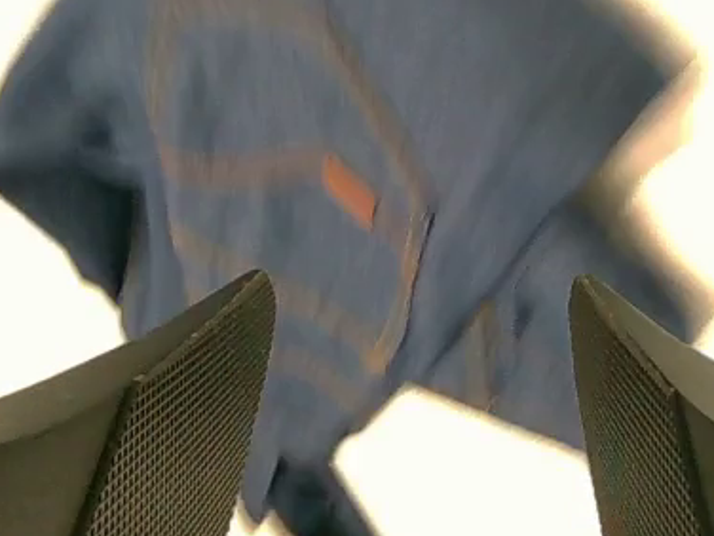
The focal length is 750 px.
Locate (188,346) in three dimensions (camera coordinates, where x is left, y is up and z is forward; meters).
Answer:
(0.023, -0.011, 0.110)

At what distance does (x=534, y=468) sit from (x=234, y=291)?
10.03 inches

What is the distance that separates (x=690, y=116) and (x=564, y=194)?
0.190ft

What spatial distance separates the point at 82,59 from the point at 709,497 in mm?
386

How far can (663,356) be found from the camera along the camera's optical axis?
97 millimetres

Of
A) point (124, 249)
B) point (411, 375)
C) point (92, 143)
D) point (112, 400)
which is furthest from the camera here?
point (124, 249)

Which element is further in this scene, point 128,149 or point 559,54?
point 128,149

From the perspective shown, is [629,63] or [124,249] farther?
[124,249]

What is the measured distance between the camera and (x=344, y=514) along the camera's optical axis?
1.627 ft

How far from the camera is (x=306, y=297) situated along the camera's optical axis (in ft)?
1.27

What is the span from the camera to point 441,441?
15.35 inches

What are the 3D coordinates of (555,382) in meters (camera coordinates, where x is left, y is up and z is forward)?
(-0.084, -0.049, 0.311)

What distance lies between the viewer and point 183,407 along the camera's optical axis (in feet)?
0.35

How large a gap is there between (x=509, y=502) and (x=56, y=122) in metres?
0.31

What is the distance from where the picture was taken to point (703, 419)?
0.252 ft

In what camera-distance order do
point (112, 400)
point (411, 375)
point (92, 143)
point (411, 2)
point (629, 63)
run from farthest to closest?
point (92, 143)
point (411, 375)
point (411, 2)
point (629, 63)
point (112, 400)

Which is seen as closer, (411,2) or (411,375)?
(411,2)

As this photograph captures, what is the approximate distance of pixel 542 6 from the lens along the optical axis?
0.24m

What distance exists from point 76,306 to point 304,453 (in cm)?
26.2

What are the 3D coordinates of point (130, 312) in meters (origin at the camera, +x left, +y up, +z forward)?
(0.150, -0.029, 0.524)

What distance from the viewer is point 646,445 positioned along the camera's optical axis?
0.09m

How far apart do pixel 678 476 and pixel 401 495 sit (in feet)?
1.23

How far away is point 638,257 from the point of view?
0.850ft
